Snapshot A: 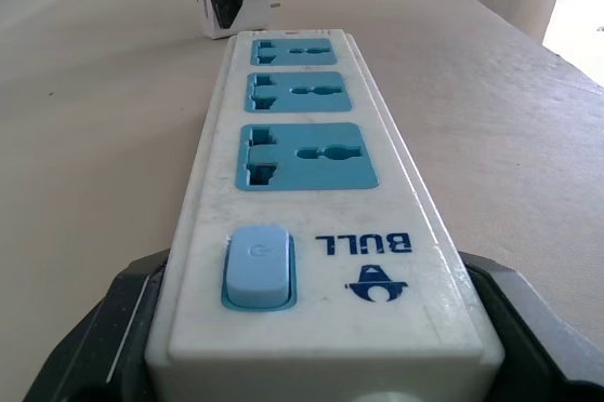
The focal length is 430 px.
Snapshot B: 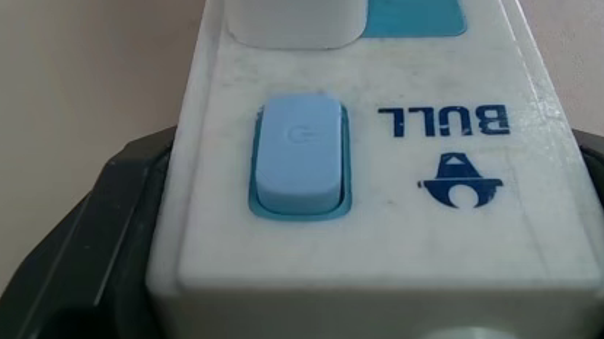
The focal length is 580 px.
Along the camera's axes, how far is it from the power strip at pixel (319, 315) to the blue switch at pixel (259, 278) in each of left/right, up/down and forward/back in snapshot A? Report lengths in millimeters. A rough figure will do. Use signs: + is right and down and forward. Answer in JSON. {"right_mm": -10, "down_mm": -6, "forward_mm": 2}
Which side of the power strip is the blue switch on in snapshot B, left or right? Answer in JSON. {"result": "left"}
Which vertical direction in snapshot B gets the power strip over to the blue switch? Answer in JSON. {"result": "up"}
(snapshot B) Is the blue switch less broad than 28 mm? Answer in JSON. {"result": true}
